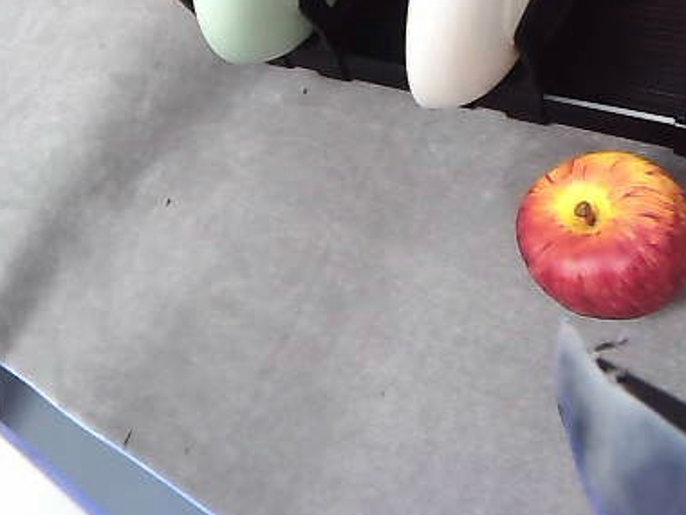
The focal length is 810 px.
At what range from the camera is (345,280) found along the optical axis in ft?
1.54

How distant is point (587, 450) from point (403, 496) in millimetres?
301

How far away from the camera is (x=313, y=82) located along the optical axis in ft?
1.75

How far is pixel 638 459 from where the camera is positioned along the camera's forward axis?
0.11 meters

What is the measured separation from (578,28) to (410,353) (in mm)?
199

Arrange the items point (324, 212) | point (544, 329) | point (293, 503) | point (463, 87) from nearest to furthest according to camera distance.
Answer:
point (463, 87) < point (544, 329) < point (293, 503) < point (324, 212)

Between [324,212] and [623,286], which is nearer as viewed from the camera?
[623,286]

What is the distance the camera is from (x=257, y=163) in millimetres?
531

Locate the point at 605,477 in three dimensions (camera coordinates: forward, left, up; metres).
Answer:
(0.122, -0.037, -0.031)

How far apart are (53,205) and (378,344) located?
30.4 centimetres

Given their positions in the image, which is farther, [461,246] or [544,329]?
[461,246]

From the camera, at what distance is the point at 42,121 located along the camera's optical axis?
0.65 metres

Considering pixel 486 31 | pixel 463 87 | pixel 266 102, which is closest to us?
pixel 486 31

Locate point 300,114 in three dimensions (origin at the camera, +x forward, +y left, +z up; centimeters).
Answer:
(52.8, 2.8, 9.4)

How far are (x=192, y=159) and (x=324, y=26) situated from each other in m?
0.14

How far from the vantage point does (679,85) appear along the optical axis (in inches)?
16.28

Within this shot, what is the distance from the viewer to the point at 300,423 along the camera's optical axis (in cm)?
45.2

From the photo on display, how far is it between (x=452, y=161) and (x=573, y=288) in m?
0.13

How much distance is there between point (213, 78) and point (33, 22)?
0.798 feet

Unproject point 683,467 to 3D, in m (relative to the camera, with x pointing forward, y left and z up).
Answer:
(0.105, -0.041, -0.025)

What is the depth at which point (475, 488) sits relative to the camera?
0.40 meters

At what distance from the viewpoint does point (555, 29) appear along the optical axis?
0.41 metres
